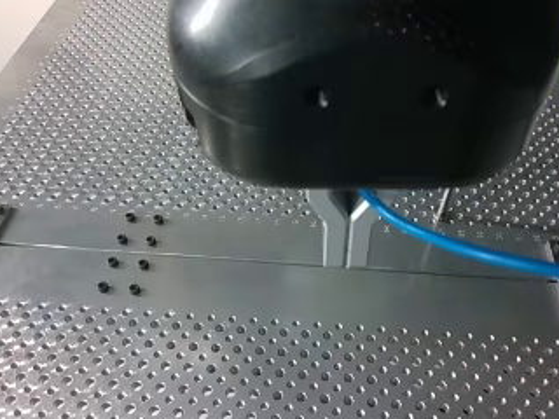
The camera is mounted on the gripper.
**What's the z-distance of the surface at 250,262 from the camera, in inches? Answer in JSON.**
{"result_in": 21.3}

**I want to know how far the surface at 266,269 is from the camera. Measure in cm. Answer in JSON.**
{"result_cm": 53.5}

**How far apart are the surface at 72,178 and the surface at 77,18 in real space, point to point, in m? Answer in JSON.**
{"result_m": 0.367}

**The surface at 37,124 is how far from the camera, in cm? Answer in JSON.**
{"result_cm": 69.3}

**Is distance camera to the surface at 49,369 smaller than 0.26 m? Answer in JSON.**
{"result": false}

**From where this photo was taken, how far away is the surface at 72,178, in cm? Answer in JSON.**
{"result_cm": 62.7}

